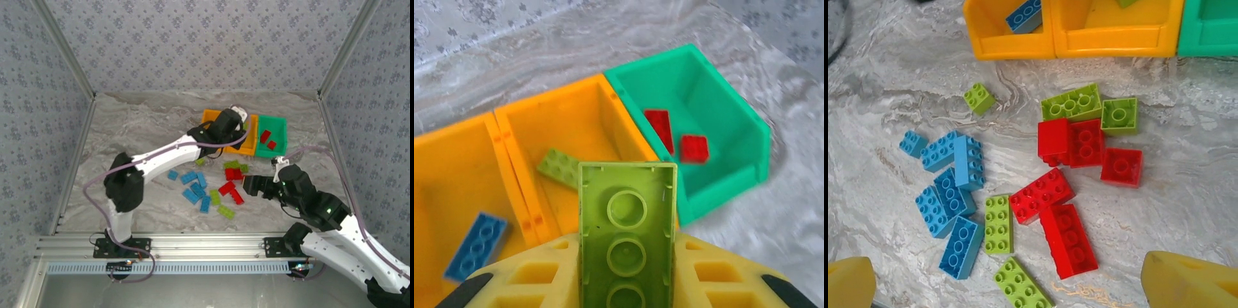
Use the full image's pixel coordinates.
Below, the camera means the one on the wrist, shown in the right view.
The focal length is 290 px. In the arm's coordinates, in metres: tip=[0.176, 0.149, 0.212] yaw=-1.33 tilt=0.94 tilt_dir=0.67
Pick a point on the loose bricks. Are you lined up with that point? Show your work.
Loose bricks: at (1055, 196)
Where the gripper would land if lowered vertically: (1120, 269)
Error right in the picture ≈ -0.048 m
Error up in the picture ≈ 0.070 m
Picture right, in the arm's axes = (cos(yaw), sin(yaw)) = (cos(-1.33), sin(-1.33)) = (0.238, -0.971)
Picture up, in the arm's axes = (-sin(yaw), cos(yaw)) = (0.971, 0.238)
Move = error right × picture right + error up × picture up = -0.048 × (0.238, -0.971) + 0.070 × (0.971, 0.238) = (0.057, 0.063) m
Target = tip + move = (0.176, 0.149) + (0.057, 0.063) = (0.233, 0.212) m
Distance to move = √(0.057² + 0.063²) = 0.085 m
Lined up (within 0.02 m)? 0.085 ≥ 0.02, so no
